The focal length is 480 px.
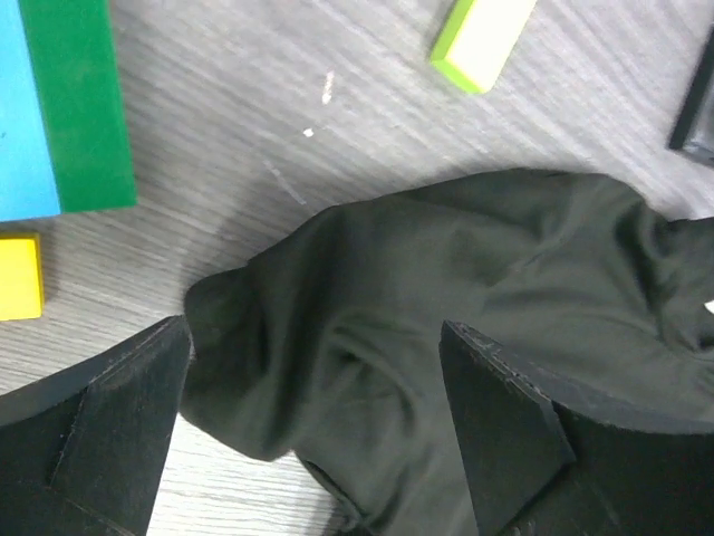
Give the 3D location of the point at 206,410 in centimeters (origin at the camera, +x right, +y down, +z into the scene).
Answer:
(-5.2, 4.9, 16.3)

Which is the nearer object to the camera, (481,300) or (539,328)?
(481,300)

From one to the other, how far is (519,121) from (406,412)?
14.0cm

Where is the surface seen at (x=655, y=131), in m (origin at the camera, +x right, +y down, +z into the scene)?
(0.161, -0.074, 0.272)

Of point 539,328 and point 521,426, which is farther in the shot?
point 539,328

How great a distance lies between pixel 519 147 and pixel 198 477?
204 millimetres

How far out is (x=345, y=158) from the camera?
0.618 ft

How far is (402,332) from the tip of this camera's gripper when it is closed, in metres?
0.05

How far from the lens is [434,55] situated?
0.625 feet

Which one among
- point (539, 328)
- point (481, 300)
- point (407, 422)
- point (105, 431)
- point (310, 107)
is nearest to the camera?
point (105, 431)

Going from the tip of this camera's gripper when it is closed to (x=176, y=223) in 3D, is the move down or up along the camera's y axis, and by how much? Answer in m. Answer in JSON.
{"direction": "up", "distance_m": 0.034}

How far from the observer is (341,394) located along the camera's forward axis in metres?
0.19

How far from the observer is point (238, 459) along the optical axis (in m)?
0.20

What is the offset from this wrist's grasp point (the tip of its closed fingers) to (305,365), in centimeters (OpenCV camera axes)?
(-0.3, 1.3, 0.8)

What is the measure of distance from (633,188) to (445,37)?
13.8 cm

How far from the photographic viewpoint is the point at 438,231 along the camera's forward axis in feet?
0.59

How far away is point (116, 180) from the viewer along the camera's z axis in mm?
124

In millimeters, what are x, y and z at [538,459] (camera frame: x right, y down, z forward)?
(31, 33, 86)

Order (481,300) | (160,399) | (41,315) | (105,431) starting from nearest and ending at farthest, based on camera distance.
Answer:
(105,431), (160,399), (41,315), (481,300)

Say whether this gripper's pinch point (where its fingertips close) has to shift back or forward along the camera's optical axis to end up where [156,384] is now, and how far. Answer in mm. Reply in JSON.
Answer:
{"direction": "back", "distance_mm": 30}

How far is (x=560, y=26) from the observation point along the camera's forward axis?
221 millimetres

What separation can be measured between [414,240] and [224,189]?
0.229 ft

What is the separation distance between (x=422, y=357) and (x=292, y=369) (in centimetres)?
6.3

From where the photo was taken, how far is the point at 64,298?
0.15 m

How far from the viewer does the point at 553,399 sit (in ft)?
0.28

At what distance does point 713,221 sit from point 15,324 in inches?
13.40

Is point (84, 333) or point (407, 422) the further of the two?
point (407, 422)
